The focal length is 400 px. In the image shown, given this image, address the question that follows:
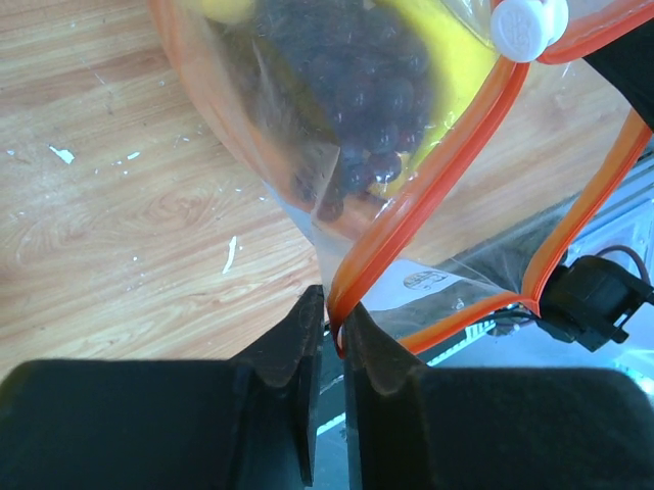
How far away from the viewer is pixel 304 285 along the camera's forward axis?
38.1 centimetres

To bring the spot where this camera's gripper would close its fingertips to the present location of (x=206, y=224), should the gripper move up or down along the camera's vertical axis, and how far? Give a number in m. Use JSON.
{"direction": "up", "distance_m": 0.038}

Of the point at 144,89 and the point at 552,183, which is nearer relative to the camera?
the point at 144,89

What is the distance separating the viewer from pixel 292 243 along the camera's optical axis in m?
0.360

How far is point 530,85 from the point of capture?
0.414 meters

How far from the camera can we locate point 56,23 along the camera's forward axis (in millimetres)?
239

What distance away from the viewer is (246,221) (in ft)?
1.098

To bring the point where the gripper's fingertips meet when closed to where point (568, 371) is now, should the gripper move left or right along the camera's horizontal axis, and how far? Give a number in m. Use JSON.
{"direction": "right", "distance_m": 0.021}

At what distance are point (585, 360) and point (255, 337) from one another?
590mm

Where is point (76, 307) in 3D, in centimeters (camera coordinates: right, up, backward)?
(-19.6, -4.5, -30.1)

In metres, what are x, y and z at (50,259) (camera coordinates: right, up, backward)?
(-0.202, -0.008, -0.282)

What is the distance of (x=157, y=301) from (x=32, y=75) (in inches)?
6.97

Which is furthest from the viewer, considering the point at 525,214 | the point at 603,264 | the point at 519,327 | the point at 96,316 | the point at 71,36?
the point at 519,327

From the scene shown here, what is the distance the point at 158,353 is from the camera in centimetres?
34.3

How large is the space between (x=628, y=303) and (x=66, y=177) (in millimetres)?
478

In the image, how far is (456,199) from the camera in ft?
1.397

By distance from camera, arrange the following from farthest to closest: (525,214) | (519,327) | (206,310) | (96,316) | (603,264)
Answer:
1. (519,327)
2. (525,214)
3. (603,264)
4. (206,310)
5. (96,316)

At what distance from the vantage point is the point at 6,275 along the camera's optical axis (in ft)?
0.898

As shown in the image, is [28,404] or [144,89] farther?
[144,89]

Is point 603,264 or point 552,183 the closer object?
point 603,264

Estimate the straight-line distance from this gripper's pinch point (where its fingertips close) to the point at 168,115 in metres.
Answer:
0.209

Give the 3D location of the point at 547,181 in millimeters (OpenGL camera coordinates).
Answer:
(258, 81, -478)

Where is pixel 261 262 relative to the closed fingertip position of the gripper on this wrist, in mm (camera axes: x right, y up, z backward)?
(-63, 6, -205)

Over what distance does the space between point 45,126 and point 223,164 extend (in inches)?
4.54

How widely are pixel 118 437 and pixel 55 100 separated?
294 millimetres

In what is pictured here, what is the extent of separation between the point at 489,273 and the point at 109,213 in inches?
15.49

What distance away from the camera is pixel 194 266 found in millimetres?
329
